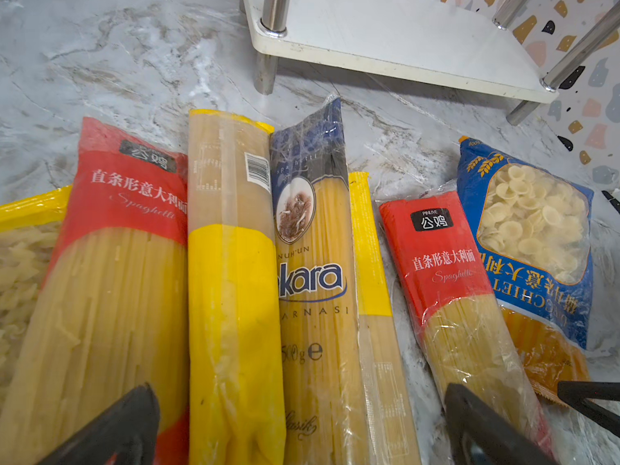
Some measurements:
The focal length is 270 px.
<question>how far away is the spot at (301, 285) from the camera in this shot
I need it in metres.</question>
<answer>0.19 metres</answer>
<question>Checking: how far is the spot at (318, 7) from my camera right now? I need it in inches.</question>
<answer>14 inches</answer>
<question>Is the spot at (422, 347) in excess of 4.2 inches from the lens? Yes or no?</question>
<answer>Yes</answer>
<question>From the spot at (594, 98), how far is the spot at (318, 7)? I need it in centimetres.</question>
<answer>58 centimetres</answer>
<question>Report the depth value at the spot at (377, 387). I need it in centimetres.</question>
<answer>19 centimetres</answer>
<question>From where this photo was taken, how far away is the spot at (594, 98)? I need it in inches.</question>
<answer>22 inches</answer>
